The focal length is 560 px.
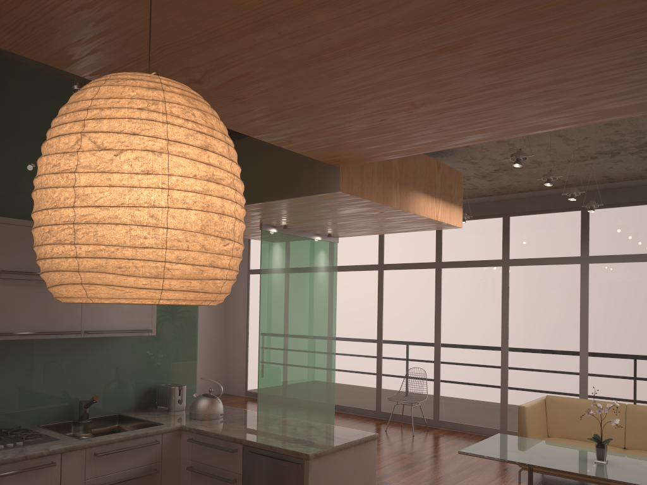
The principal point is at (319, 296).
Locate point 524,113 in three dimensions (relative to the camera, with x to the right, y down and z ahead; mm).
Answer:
(1067, -952, 2896)

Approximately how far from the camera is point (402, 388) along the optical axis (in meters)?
8.38

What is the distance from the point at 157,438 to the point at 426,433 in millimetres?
4971

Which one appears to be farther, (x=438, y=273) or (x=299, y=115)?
(x=438, y=273)

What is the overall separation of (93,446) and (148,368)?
1189 mm

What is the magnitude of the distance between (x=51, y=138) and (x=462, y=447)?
6.98 metres

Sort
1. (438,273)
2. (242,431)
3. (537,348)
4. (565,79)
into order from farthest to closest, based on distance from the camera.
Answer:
(438,273) → (537,348) → (242,431) → (565,79)

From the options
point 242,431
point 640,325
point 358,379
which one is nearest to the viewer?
point 242,431

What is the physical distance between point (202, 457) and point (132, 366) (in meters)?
1.10

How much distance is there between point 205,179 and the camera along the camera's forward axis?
3.31 ft

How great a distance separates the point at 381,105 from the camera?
111 inches

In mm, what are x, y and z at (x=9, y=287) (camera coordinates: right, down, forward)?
(-1897, -55, 3409)

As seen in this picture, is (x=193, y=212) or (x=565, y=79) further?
(x=565, y=79)

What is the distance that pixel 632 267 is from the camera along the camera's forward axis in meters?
6.80

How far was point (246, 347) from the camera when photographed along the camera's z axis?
35.8 ft

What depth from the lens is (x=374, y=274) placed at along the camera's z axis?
29.9 ft

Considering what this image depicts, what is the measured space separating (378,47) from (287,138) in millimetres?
1280

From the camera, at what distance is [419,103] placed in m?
2.79

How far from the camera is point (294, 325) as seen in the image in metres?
6.13

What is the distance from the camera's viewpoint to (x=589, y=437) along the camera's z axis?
5.86 m

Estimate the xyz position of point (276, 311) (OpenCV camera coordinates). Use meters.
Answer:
(-0.46, 0.15, 5.90)

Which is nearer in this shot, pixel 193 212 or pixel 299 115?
pixel 193 212

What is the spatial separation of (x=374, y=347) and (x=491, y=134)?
608 cm
